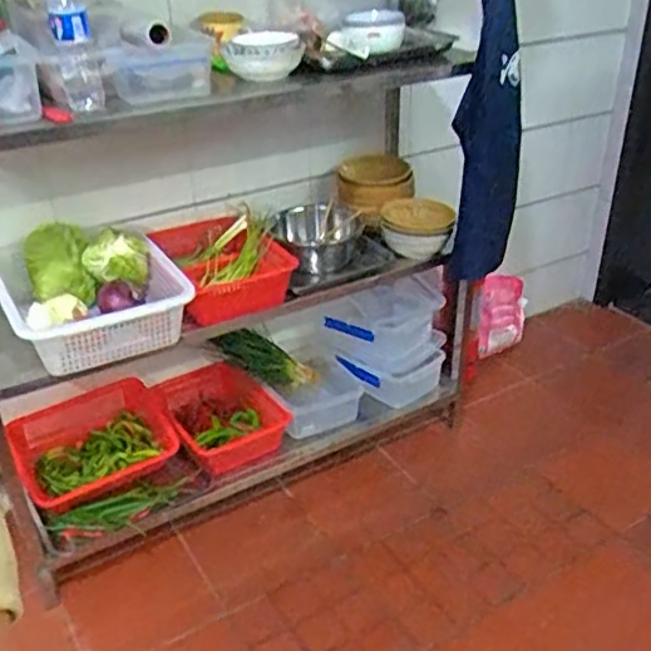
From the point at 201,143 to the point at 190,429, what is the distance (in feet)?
2.42

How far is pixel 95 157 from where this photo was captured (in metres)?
1.60

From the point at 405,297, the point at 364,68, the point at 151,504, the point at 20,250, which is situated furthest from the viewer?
the point at 405,297

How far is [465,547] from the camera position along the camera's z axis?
5.956ft

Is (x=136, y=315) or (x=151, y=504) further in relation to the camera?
(x=151, y=504)

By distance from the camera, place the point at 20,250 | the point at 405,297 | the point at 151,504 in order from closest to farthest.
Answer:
the point at 20,250
the point at 151,504
the point at 405,297

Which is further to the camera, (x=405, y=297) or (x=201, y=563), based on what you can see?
(x=405, y=297)

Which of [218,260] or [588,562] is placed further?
[588,562]

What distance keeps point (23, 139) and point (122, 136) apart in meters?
0.44

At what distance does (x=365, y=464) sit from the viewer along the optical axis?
80.96 inches

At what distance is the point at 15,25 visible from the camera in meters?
1.24

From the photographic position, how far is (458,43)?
138.3cm

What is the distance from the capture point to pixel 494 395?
2266 mm

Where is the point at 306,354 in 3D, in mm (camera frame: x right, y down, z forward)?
(-51, 80, 2020)

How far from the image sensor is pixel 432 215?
5.554 ft

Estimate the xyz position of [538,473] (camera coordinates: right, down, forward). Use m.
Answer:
(0.613, 0.426, 2.102)

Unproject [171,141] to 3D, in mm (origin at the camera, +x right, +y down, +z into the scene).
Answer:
(-331, -396, 1603)

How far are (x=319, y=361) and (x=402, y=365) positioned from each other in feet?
0.74

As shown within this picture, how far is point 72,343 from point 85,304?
15.5 centimetres

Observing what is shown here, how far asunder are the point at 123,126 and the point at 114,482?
0.80 metres

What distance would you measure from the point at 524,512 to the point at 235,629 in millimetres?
827

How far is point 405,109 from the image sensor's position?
1.75 meters

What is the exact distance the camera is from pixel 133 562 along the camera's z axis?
5.631 feet
